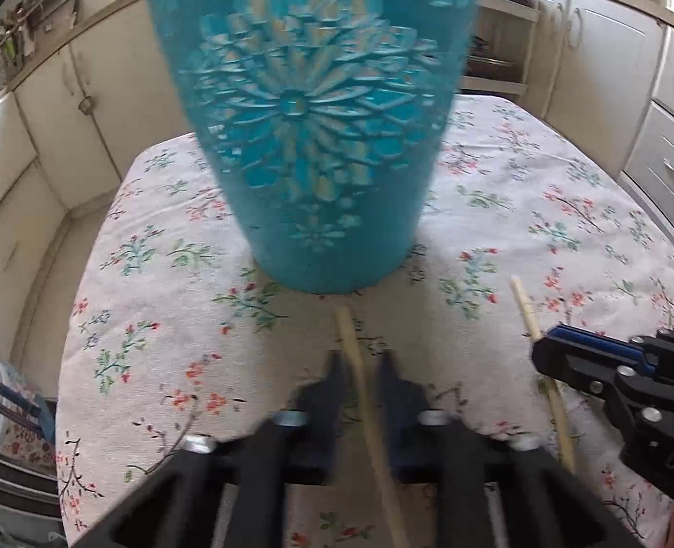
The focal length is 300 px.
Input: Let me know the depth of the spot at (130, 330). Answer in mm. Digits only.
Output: 144
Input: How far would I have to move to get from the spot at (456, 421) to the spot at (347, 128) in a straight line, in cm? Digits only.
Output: 8.9
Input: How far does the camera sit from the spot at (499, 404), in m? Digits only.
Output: 0.109
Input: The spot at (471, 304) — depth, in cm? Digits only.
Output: 14.3
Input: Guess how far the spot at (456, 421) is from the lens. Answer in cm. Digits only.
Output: 7.3
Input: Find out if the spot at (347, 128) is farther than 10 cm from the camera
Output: no
